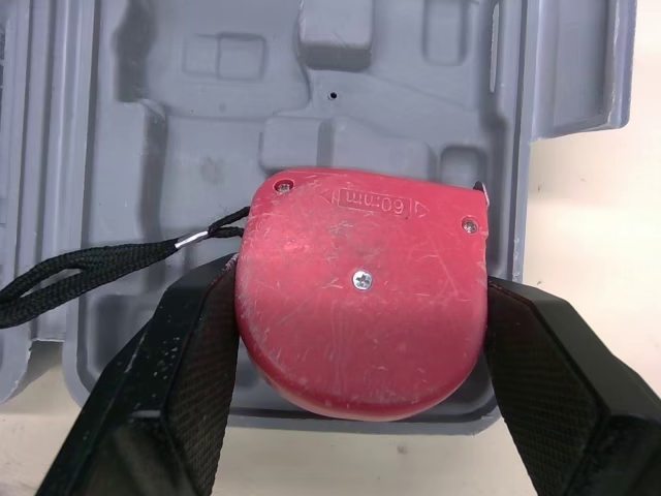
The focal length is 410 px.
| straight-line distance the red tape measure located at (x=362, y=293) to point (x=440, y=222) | 0.027 meters |
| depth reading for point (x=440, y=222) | 0.096 meters |
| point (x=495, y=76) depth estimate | 0.112 meters |
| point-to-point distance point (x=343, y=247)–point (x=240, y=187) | 0.043 meters |
